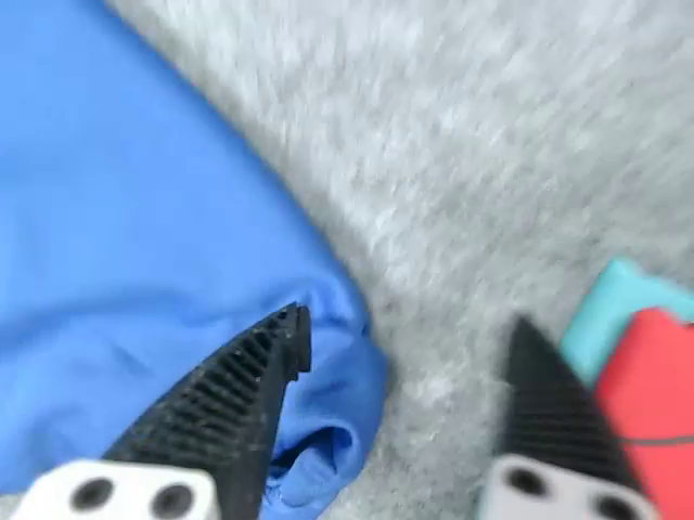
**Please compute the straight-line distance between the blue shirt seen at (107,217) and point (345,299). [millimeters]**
Approx. 84 mm

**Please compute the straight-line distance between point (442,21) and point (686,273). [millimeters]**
Approx. 128 mm

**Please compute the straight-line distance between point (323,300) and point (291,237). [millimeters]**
Approx. 24 mm

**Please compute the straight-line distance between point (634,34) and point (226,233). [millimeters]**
Approx. 150 mm

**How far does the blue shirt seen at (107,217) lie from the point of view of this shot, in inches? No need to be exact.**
Approx. 7 in

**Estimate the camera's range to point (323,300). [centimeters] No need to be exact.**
Approx. 17 cm

